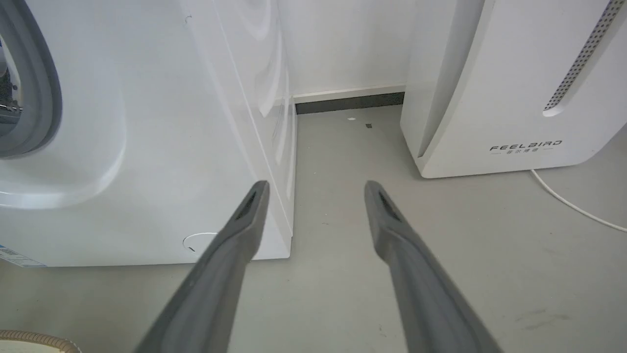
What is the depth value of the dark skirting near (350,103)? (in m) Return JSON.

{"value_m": 0.817}

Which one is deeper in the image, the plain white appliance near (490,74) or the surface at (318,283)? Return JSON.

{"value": "surface at (318,283)"}

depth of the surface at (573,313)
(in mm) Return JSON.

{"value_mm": 358}

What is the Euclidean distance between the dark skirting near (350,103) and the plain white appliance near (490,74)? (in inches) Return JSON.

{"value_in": 19.2}

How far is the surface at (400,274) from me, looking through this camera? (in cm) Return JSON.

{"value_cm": 7.3}

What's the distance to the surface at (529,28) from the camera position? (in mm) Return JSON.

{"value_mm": 305}

